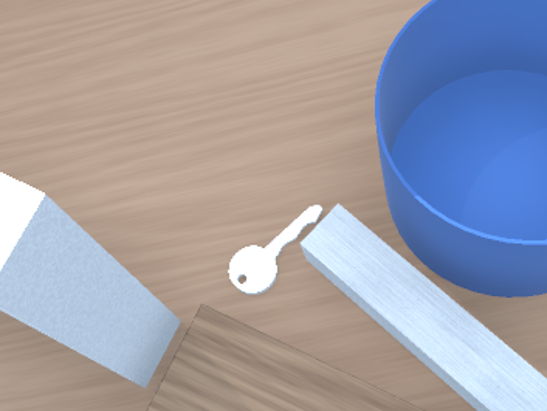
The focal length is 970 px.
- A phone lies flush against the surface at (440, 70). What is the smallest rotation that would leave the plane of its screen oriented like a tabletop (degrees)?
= 88
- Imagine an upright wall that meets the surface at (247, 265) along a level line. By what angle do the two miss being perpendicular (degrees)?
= 1
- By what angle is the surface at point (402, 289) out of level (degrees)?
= 0
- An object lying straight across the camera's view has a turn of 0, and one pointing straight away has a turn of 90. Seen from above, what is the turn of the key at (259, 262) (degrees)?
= 51
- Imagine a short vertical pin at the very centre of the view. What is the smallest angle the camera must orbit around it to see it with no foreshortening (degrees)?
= 70
